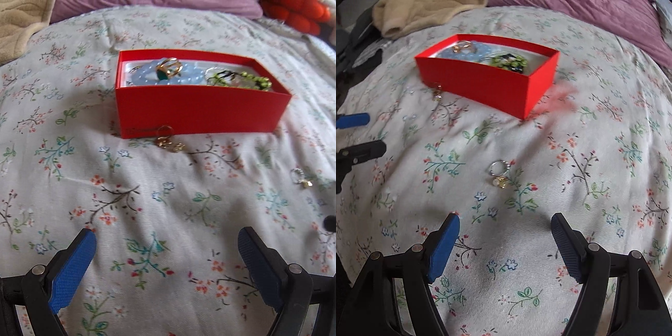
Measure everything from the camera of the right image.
Compute the norm of the vector from the gold charm @ (500, 171) to the box @ (490, 75). Round it. about 10 centimetres
Estimate the camera's range to the box @ (490, 75). Round it. about 14 centimetres
For this image, is the camera closer to the point at (634, 234) or not, when compared with the point at (604, 93)? Return a boolean. true
